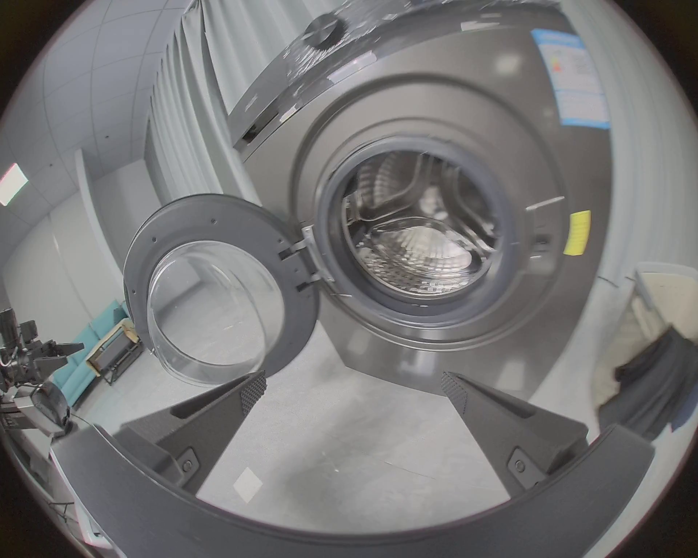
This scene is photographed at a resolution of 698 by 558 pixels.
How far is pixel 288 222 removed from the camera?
1.245ft

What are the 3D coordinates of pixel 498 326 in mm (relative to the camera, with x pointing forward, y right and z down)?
(255, 240, 76)

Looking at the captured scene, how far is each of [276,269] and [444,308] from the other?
1.063 feet

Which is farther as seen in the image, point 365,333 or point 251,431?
point 251,431

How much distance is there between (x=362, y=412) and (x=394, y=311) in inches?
14.76

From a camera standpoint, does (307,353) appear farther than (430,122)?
Yes

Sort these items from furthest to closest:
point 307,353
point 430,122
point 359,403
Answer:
point 307,353, point 359,403, point 430,122

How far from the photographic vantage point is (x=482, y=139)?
149 mm

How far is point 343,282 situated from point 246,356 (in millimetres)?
297

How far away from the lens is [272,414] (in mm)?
581

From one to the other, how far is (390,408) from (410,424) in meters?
0.08

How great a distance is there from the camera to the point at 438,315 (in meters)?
0.32

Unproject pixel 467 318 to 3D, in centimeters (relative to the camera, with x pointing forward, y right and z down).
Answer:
(26.8, 18.6, 6.2)

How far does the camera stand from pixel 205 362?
37.4 centimetres

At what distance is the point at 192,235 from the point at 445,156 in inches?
16.07

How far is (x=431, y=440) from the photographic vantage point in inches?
14.76

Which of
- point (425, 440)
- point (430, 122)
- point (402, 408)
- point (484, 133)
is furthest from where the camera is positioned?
point (402, 408)

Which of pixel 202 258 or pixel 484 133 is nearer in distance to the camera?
pixel 484 133

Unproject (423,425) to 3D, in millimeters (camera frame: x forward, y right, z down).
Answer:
(416, 201, 399)

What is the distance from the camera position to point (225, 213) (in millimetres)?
288

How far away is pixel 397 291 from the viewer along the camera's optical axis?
0.43 m

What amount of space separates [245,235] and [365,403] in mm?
575

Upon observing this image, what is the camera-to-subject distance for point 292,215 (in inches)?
14.33
